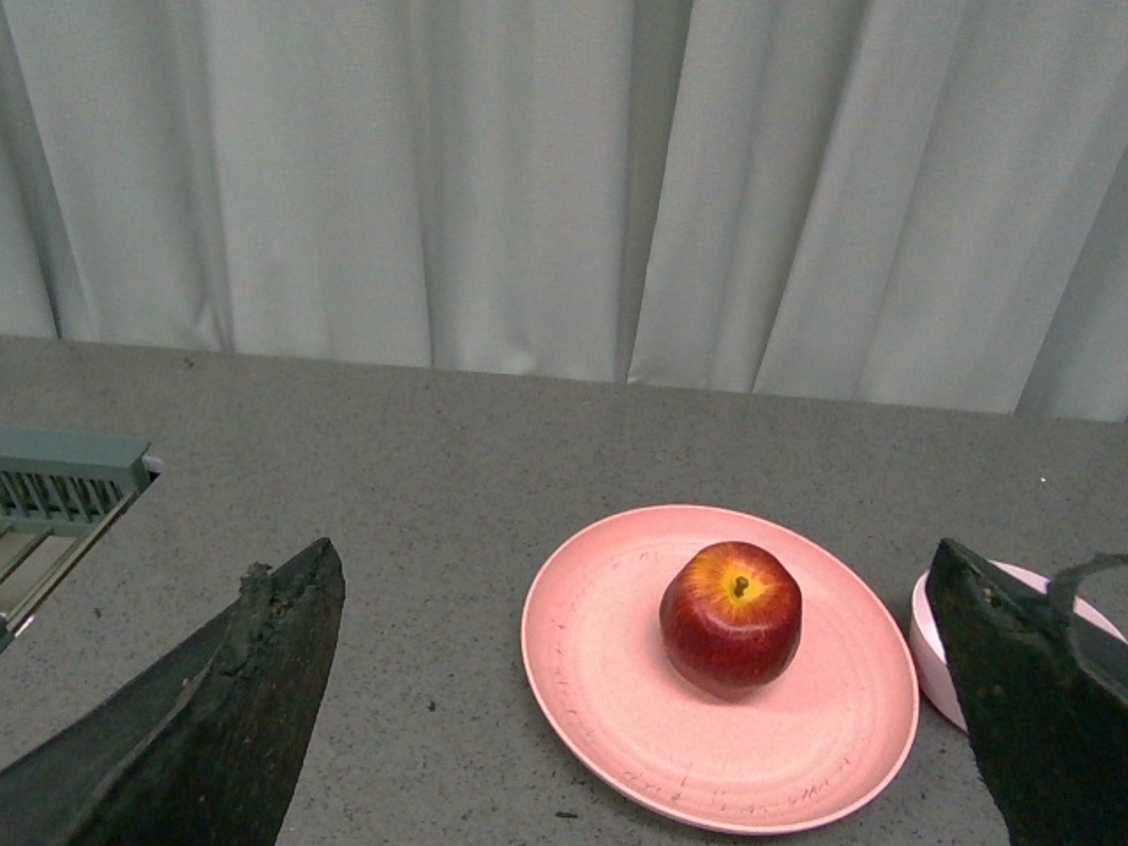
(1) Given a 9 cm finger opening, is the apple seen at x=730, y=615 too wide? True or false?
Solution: false
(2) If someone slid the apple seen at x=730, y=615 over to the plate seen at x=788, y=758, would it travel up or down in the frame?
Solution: down
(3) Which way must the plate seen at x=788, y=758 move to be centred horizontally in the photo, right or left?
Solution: left
